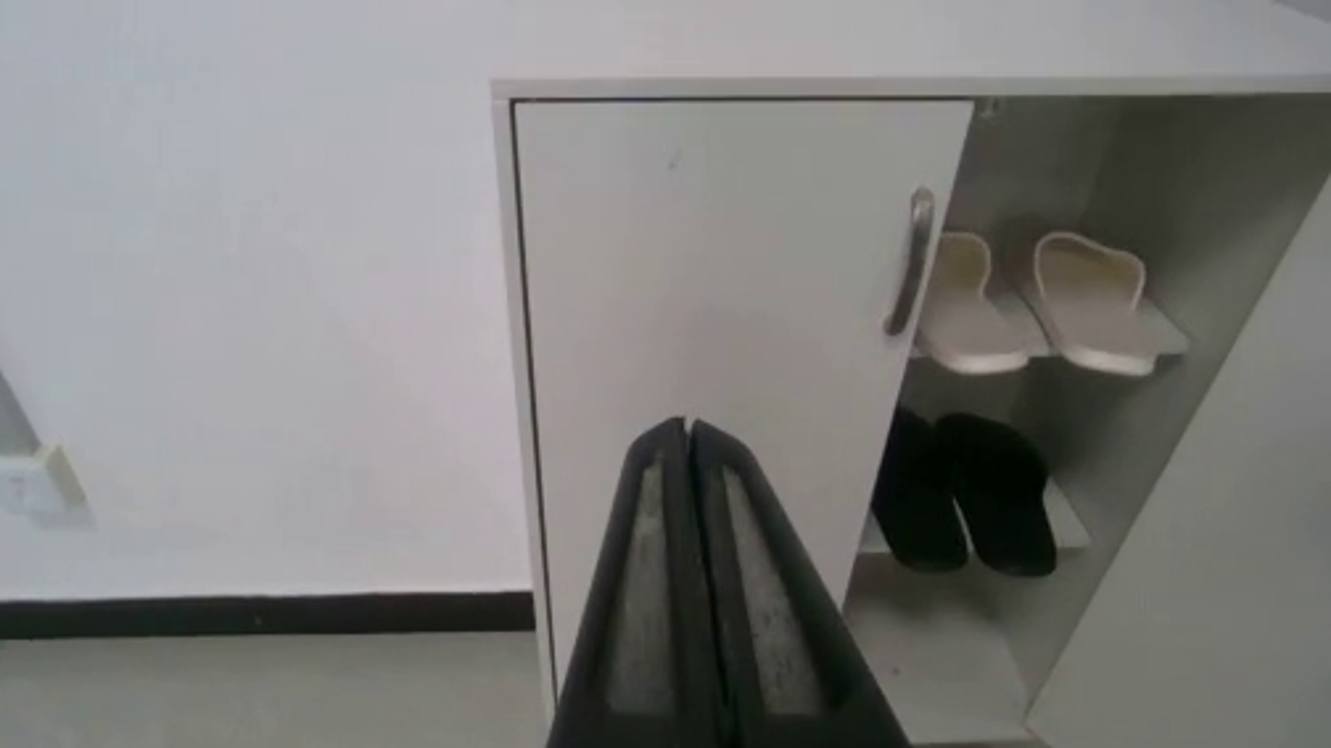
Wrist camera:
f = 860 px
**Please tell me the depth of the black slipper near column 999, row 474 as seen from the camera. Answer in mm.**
Approx. 922 mm

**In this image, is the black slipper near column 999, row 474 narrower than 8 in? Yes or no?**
Yes

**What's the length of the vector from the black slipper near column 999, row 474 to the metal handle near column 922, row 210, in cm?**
Approx. 46.2 cm

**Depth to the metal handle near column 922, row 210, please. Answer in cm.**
Approx. 55.1 cm

